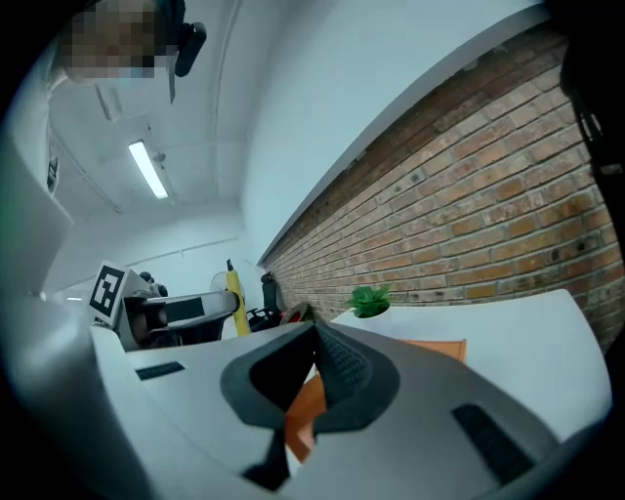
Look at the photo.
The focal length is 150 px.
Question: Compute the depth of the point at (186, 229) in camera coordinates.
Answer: 2.58 m

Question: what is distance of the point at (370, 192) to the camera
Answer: 0.67 m

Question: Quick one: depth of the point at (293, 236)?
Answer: 1.51 m

